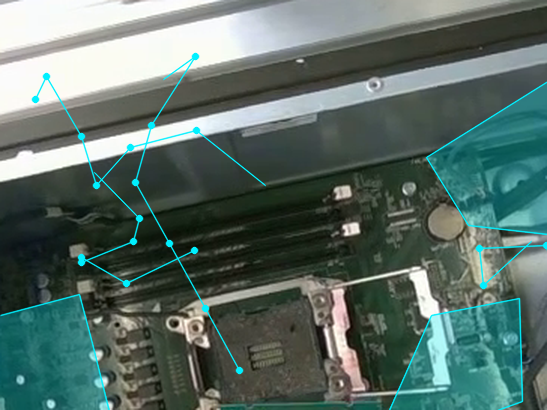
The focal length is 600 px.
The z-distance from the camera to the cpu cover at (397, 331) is 32.9 cm.
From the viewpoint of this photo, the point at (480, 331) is 31.9 cm away.
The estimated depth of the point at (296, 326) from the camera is 32.6 cm.
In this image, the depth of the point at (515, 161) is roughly 36.0 cm.
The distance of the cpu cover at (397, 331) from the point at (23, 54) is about 28.6 cm.
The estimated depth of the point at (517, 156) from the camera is 35.9 cm.
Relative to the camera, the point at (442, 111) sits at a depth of 27.1 cm.
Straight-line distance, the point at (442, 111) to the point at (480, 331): 12.5 cm.
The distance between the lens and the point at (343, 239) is 33.1 cm.
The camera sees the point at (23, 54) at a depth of 38.3 cm.
